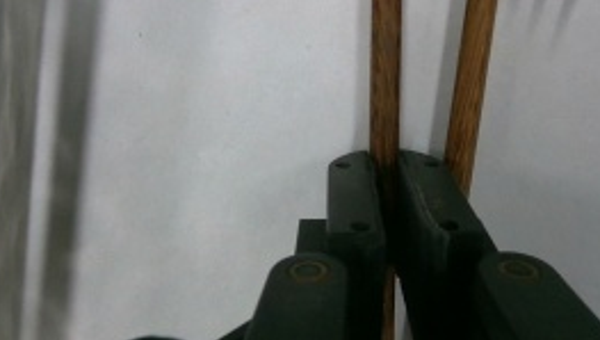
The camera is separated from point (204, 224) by five inches.
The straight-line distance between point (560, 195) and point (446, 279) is two inches.
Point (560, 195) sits four inches from the camera.
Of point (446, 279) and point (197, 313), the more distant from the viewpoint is point (197, 313).
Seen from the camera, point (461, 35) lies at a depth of four inches.
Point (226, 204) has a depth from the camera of four inches.
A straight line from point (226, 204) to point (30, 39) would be two inches long.
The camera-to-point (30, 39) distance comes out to four inches.
